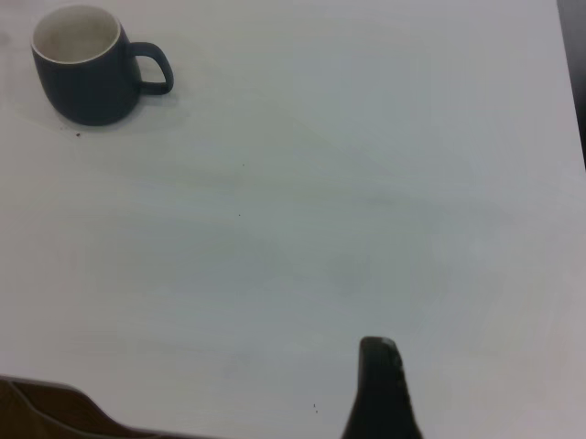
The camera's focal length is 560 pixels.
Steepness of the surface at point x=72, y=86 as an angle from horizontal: 90°
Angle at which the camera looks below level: 62°
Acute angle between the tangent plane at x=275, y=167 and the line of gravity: 90°
